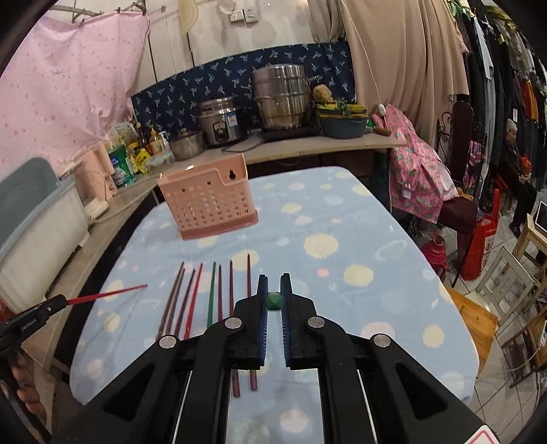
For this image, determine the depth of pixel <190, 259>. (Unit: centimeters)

Somewhere near 40.4 cm.

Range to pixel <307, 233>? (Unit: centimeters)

40.7 cm or so.

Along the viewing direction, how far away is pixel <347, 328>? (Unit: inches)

The depth is 9.4 in.

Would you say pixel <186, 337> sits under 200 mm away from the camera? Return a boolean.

False

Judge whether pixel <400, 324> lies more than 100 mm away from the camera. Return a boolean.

True

